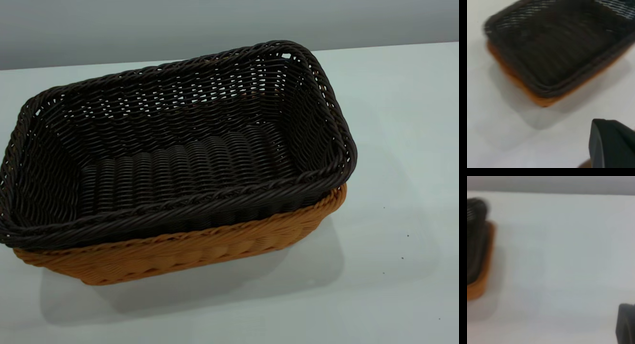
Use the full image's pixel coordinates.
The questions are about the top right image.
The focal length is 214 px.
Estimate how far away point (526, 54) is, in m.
0.462
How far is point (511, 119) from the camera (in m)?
0.441
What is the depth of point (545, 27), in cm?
49.8
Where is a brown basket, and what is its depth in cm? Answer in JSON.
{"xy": [516, 78], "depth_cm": 36.5}
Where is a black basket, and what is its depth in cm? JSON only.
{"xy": [562, 42], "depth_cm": 48.1}
